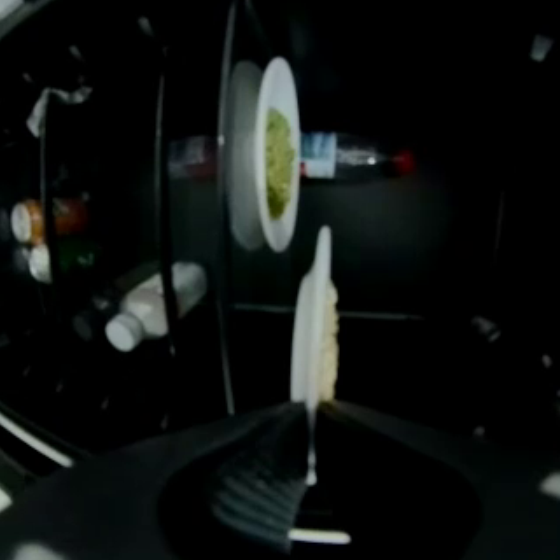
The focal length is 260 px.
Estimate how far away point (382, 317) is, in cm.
41.8
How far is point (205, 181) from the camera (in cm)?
37.6
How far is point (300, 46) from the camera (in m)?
0.170
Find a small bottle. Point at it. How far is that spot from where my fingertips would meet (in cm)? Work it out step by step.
Where the fingertips would meet: pixel (325, 393), depth ≈ 11.0 cm
Small bottle: pixel (329, 156), depth ≈ 31.9 cm
Ahead = object depth - fingertip depth = 31.9 - 11.0 = 20.9 cm
Right of the fingertips ≈ 2.1 cm
Down from the fingertips ≈ -20.1 cm
Distance = sqrt(ahead^2 + right^2 + down^2) = sqrt(20.9^2 + 2.1^2 + (-20.1)^2) = 29.1 cm
